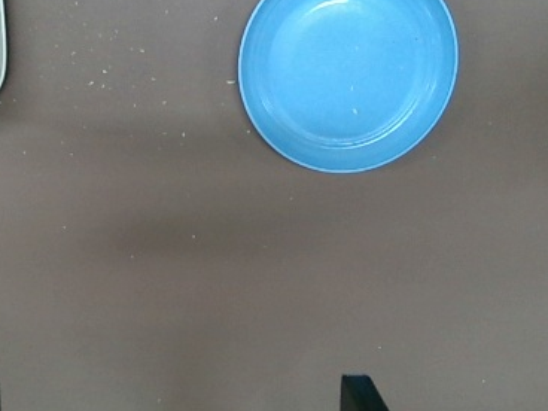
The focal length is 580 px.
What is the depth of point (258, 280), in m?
0.609
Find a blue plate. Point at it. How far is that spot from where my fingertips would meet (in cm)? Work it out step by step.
Where the fingertips would meet: pixel (172, 386), depth ≈ 16.4 cm
Blue plate: pixel (350, 46), depth ≈ 53.3 cm
Forward = object depth − fingertip depth = 53.3 − 16.4 = 36.9 cm
Right of the fingertips ≈ 14.1 cm
Down from the fingertips ≈ -17.5 cm
Distance = √(forward² + right² + down²) = √(36.9² + 14.1² + (-17.5)²) = 43.2 cm
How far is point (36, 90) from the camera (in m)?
0.554
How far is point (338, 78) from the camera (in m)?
0.541
